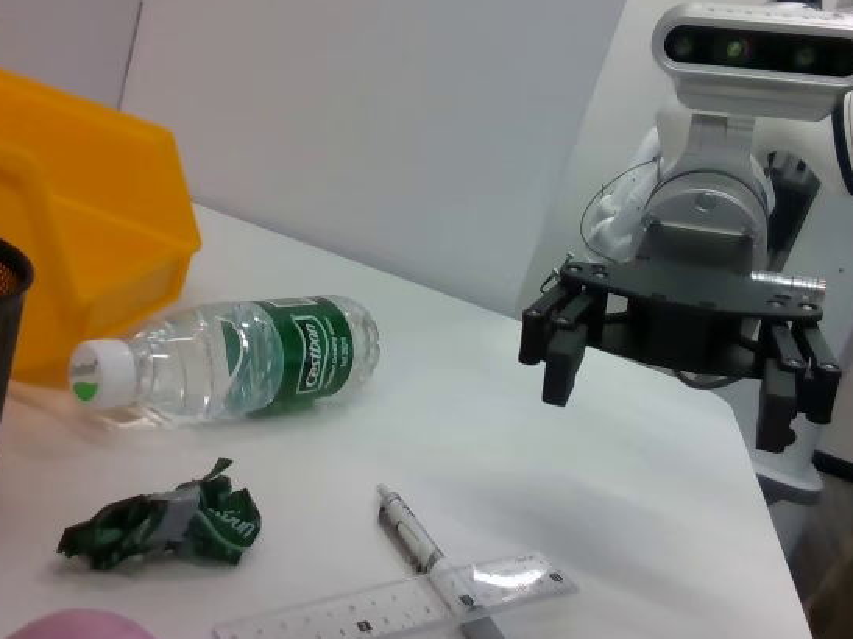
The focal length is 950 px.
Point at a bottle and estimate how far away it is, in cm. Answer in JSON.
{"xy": [234, 357], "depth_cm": 47.9}
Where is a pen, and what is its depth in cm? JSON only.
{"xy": [409, 529], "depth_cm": 44.4}
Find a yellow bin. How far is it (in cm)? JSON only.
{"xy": [36, 208], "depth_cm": 43.4}
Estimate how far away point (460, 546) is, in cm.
46.1
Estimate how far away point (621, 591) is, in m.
0.470
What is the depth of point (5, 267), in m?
0.363
